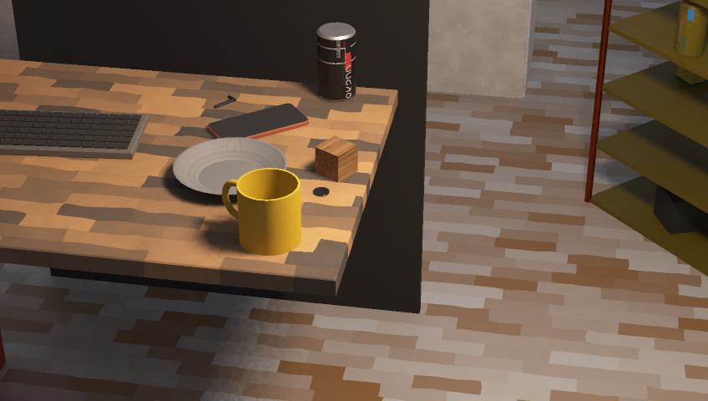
Which is nearer to the camera, would you say: the mug at column 266, row 216 or the can at column 336, row 62?
the mug
From the camera, how far is the phone at column 260, row 123?
2.3 meters
What's the distance from my viewpoint to point column 79, row 202?
2.1 meters
If I drew a straight line from point column 259, row 190 to the phone at column 260, row 123, how long would it be?
0.3 meters
Q: distance between the can at column 336, row 62 and the mug at column 266, row 216?
0.5 meters
